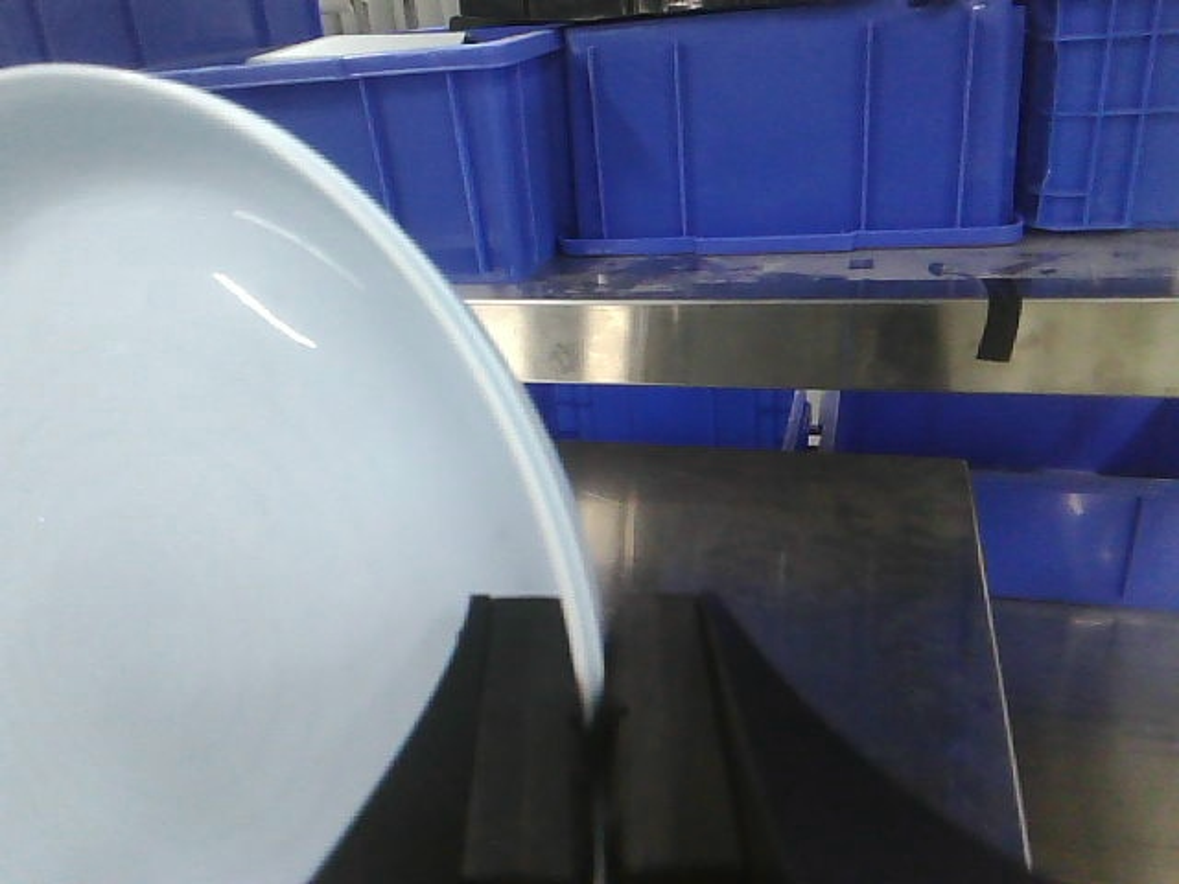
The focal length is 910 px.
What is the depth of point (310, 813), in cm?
14.3
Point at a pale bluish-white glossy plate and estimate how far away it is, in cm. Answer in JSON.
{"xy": [271, 450], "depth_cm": 14.8}
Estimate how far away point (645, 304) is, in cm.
57.2
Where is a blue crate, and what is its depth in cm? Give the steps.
Pixel: (829, 124)
Endpoints: (572, 133), (1017, 120)
Size in pixels = √((1017 - 572)² + (133 - 120)²) = 445 px
True size ≈ 32.1 cm
Depth = focal length × true size / size in pixels = 910 × 32.1 / 445 = 65.6 cm
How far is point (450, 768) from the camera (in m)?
0.083
